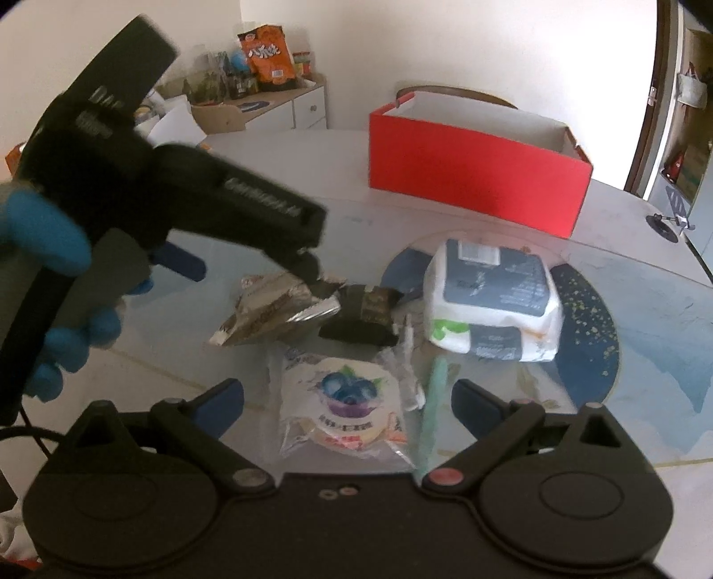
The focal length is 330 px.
Depth to pixel (272, 332), please. Answer in cm.
Answer:
22.3
What distance is the white-and-navy soft tissue pack from the camera at? Answer in cm.
Answer:
22.9
Range to the round dark blue placemat at (593, 321)? Answer in cm.
Answer:
26.0
Find a small dark wrapped packet. Give the pixel, then the depth in cm.
Answer:
(363, 314), 23.1 cm
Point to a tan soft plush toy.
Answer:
Tan soft plush toy not found
